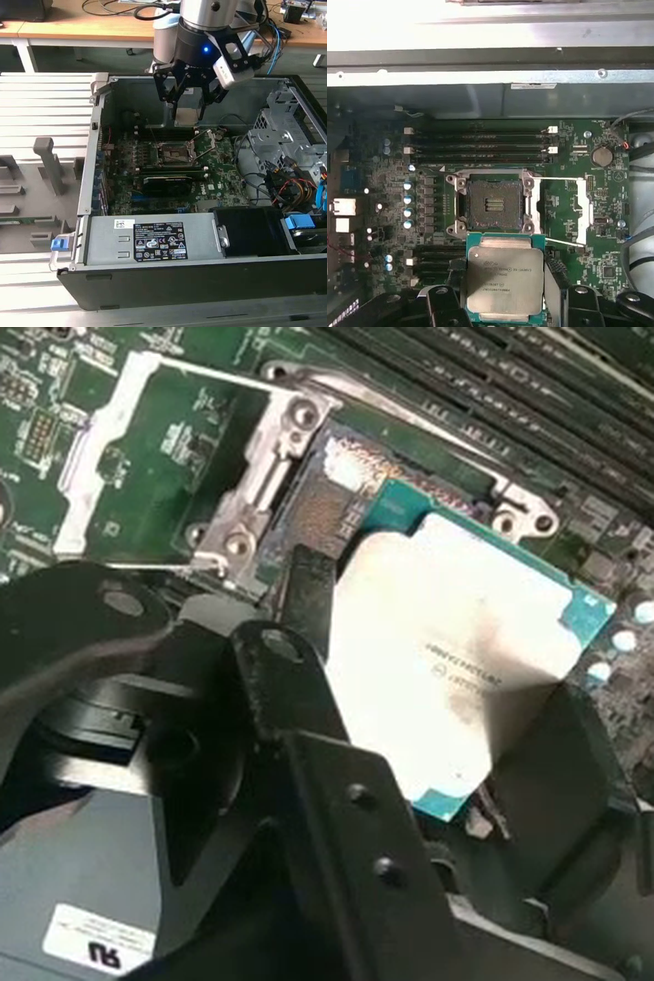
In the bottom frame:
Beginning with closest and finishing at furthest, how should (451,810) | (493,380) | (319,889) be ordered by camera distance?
(319,889), (451,810), (493,380)

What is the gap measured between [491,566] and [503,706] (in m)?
0.025

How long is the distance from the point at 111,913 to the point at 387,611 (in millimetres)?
135

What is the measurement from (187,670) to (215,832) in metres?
0.021

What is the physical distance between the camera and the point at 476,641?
144mm

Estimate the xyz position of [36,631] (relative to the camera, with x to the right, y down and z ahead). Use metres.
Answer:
(-0.031, -0.002, 0.094)

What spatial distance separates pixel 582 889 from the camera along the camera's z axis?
0.118 m

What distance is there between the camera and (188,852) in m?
0.103

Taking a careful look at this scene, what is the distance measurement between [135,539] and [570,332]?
147 mm

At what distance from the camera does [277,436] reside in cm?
26.0

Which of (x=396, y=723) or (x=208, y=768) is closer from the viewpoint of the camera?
(x=208, y=768)

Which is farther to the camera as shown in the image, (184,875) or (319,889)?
(184,875)

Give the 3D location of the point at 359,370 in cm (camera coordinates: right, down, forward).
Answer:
(1.0, -8.2, 25.9)

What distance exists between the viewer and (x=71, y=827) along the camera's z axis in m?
0.249

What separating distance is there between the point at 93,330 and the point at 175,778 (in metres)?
0.189

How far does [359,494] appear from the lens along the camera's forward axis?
0.897 feet

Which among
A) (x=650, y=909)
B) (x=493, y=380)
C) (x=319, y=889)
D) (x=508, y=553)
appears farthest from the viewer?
(x=493, y=380)

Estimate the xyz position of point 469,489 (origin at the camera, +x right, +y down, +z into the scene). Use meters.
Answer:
(0.045, -0.051, 0.274)

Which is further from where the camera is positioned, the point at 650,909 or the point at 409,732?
the point at 409,732

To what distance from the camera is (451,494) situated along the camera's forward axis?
0.273 meters

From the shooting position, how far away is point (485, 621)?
0.467 ft

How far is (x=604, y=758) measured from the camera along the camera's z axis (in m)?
0.131

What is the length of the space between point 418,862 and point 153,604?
49mm
